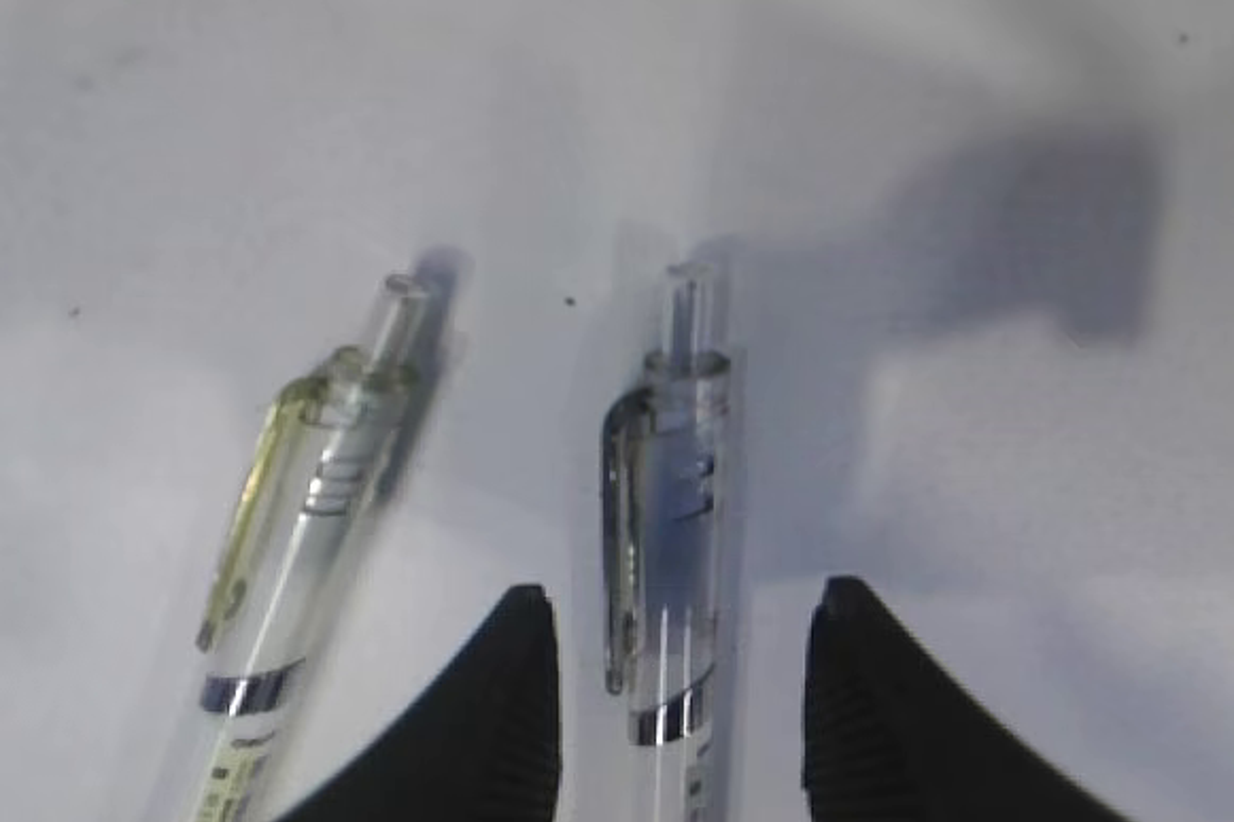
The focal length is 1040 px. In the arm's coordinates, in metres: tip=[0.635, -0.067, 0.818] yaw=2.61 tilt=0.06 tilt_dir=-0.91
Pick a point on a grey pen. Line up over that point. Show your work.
Grey pen: pixel (674, 495)
Going straight down, the gripper lands at: (676, 561)
Error right in the picture: about -0.001 m
Error up in the picture: about 0.009 m
Picture right, in the arm's axes = (cos(yaw), sin(yaw)) = (cos(2.61), sin(2.61)) = (-0.862, 0.507)
Picture up, in the arm's axes = (-sin(yaw), cos(yaw)) = (-0.507, -0.862)
Move = error right * picture right + error up * picture up = -0.001 * (-0.862, 0.507) + 0.009 * (-0.507, -0.862) = (-0.004, -0.008) m
Goal = tip + move = (0.635, -0.067) + (-0.004, -0.008) = (0.631, -0.075) m
Length of the move = sqrt((-0.004)^2 + (-0.008)^2) = 0.009 m
Lined up before moving (within 0.02 m)? 0.009 < 0.02, so yes
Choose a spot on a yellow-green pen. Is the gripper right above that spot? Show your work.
Yellow-green pen: pixel (306, 540)
Going straight down, the gripper lands at: (676, 561)
Error right in the picture: about -0.046 m
Error up in the picture: about 0.002 m
Picture right, in the arm's axes = (cos(yaw), sin(yaw)) = (cos(2.61), sin(2.61)) = (-0.862, 0.507)
Picture up, in the arm's axes = (-sin(yaw), cos(yaw)) = (-0.507, -0.862)
Move = error right * picture right + error up * picture up = -0.046 * (-0.862, 0.507) + 0.002 * (-0.507, -0.862) = (0.039, -0.025) m
Goal = tip + move = (0.635, -0.067) + (0.039, -0.025) = (0.674, -0.092) m
Length of the move = sqrt(0.039^2 + (-0.025)^2) = 0.046 m
Lined up (within 0.02 m)? 0.046 >= 0.02, so no
